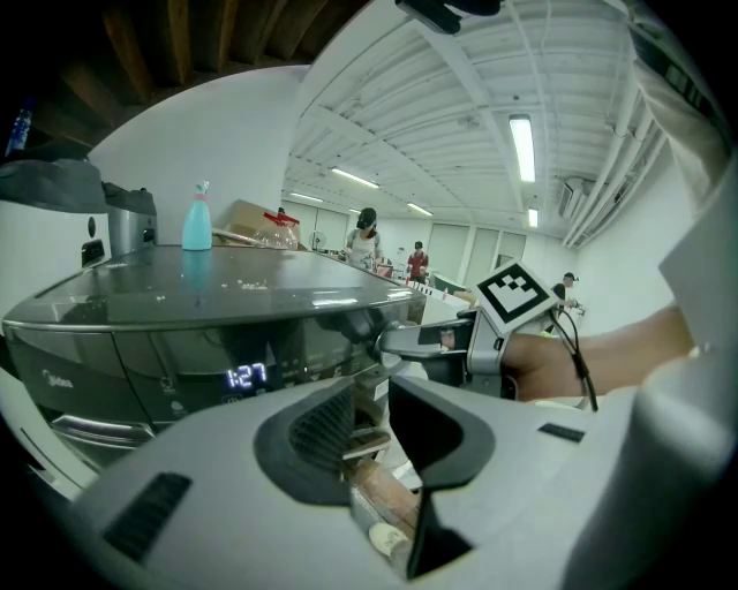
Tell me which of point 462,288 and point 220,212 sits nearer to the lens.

Point 220,212.

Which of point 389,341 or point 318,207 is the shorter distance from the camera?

Point 389,341.

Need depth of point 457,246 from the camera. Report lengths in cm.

Approx. 491 centimetres.

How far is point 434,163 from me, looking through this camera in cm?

Approx. 256 centimetres.

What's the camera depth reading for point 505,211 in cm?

Approx. 339 centimetres.

